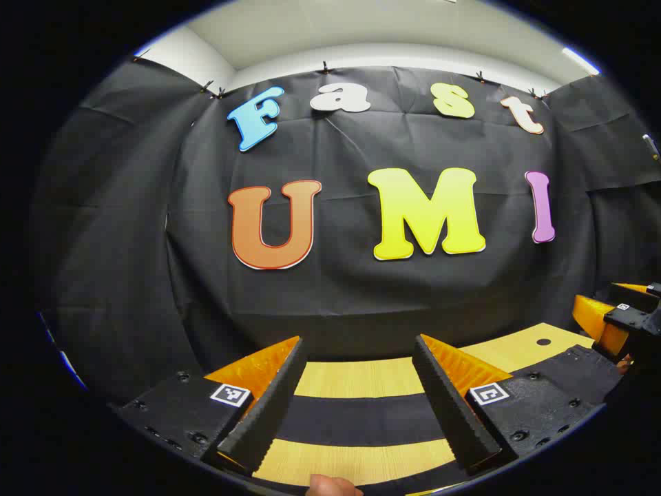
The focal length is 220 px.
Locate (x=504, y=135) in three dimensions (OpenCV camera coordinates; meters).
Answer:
(0.653, -0.518, 0.551)

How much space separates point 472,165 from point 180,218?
1025 millimetres

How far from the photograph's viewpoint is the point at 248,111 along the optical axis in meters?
0.72

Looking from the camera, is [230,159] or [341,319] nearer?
[341,319]

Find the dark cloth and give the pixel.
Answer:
(571, 365)

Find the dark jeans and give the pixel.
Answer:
(357, 421)

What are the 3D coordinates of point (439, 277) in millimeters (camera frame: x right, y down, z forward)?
(298, 95, 548)

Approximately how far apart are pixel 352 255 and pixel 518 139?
0.85 meters

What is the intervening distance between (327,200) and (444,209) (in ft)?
1.12

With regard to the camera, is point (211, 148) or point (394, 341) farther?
point (211, 148)

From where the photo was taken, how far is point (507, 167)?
0.55 meters

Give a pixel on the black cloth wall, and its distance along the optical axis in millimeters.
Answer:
(405,295), 558 millimeters

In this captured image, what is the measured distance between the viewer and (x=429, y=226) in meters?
0.56

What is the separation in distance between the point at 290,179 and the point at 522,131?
97.4 centimetres

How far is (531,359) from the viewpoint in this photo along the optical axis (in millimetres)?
369

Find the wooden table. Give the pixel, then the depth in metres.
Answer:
[357,379], 0.482 metres

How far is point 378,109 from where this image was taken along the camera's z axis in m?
0.65

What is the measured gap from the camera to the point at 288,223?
0.63 metres

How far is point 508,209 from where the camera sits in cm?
54.0

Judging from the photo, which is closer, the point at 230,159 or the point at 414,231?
the point at 414,231

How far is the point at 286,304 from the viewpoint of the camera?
59.9cm
